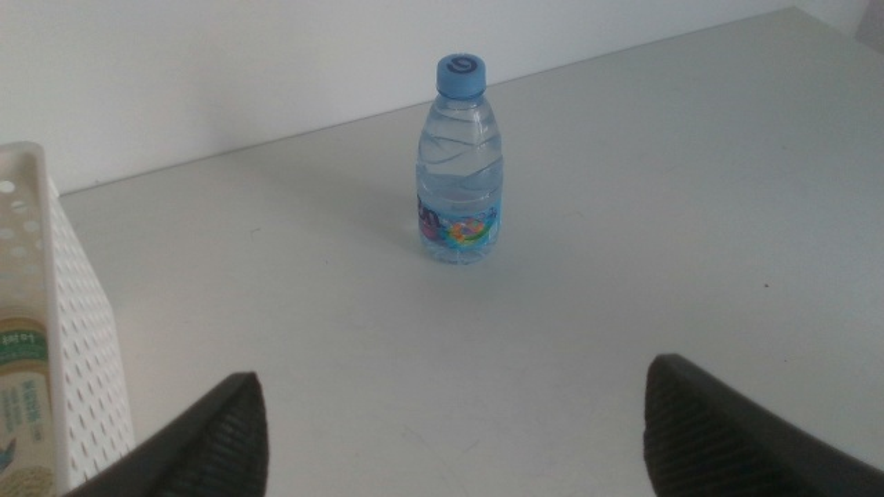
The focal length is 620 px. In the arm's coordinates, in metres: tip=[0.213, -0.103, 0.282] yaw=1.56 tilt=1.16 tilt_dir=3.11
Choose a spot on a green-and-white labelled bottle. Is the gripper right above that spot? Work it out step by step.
Green-and-white labelled bottle: pixel (17, 401)
Going straight down, the gripper lands: below the picture
Gap right in the picture ≈ -0.236 m
Gap up in the picture ≈ 0.129 m
Picture right, in the arm's axes = (cos(yaw), sin(yaw)) = (cos(1.56), sin(1.56)) = (0.011, 1.000)
Picture up, in the arm's axes = (-sin(yaw), cos(yaw)) = (-1.000, 0.011)
Move = gap right · picture right + gap up · picture up = -0.236 · (0.011, 1.000) + 0.129 · (-1.000, 0.011) = (-0.132, -0.235) m
Target = tip + move = (0.213, -0.103) + (-0.132, -0.235) = (0.081, -0.338) m
Distance to move = √((-0.132)² + (-0.235)²) = 0.270 m
Lined up (within 0.02 m)? 0.270 ≥ 0.02, so no
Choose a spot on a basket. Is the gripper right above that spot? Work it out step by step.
Basket: pixel (83, 318)
Going straight down, the gripper lands: below the picture
Gap right in the picture ≈ -0.202 m
Gap up in the picture ≈ 0.166 m
Picture right, in the arm's axes = (cos(yaw), sin(yaw)) = (cos(1.56), sin(1.56)) = (0.011, 1.000)
Picture up, in the arm's axes = (-sin(yaw), cos(yaw)) = (-1.000, 0.011)
Move = gap right · picture right + gap up · picture up = -0.202 · (0.011, 1.000) + 0.166 · (-1.000, 0.011) = (-0.168, -0.200) m
Target = tip + move = (0.213, -0.103) + (-0.168, -0.200) = (0.045, -0.303) m
Distance to move = √((-0.168)² + (-0.200)²) = 0.261 m
Lined up (within 0.02 m)? 0.261 ≥ 0.02, so no
